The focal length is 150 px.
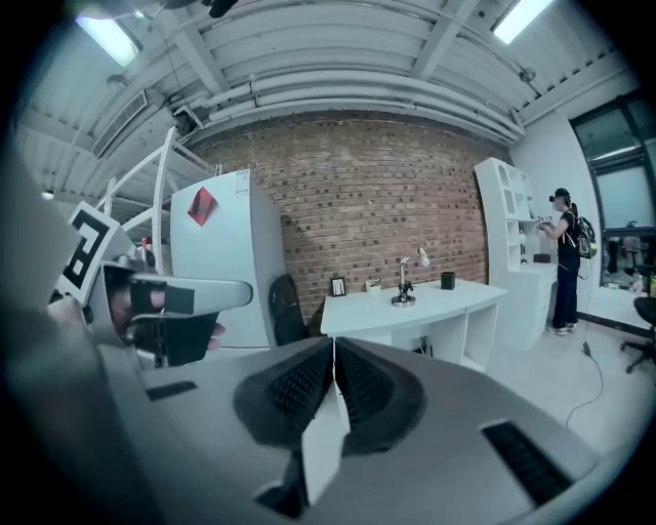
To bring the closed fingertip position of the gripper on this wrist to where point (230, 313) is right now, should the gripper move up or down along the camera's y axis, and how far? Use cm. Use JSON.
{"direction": "down", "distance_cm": 19.3}

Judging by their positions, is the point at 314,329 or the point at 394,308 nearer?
the point at 394,308

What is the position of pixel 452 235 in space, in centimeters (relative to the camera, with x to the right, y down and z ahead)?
(118.5, -25.7, 128.7)

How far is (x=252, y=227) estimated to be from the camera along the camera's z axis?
2.080 ft

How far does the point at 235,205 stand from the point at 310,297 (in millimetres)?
899

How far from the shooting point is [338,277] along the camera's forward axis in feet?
4.157

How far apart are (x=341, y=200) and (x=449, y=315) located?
1107 millimetres

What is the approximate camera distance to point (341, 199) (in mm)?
1238

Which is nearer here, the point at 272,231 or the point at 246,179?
the point at 246,179

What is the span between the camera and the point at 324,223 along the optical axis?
1.243m

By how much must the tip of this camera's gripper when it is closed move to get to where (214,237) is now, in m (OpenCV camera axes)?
(-0.531, -0.164, 0.502)

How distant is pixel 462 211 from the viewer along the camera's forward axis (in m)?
1.280

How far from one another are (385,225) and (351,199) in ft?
1.203

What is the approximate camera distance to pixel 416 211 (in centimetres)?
126.4

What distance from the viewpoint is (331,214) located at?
4.073ft

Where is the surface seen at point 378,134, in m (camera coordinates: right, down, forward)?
(0.453, -1.226, 1.218)

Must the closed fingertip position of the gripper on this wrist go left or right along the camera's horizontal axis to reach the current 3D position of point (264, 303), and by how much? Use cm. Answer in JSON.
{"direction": "left", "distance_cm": 31.2}

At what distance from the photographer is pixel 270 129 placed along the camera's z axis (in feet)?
3.877

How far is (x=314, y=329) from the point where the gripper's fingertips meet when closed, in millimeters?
1301

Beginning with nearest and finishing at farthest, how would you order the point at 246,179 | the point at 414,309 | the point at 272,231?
the point at 246,179
the point at 414,309
the point at 272,231

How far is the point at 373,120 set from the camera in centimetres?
120.9

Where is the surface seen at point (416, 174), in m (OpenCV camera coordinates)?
(0.802, -0.822, 1.248)

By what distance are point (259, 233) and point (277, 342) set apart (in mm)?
585

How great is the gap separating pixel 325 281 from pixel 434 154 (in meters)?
1.695

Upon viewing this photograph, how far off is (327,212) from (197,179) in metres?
1.195

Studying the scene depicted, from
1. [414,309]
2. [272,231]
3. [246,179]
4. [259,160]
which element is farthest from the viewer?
[259,160]

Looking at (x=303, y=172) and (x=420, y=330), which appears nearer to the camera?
(x=420, y=330)
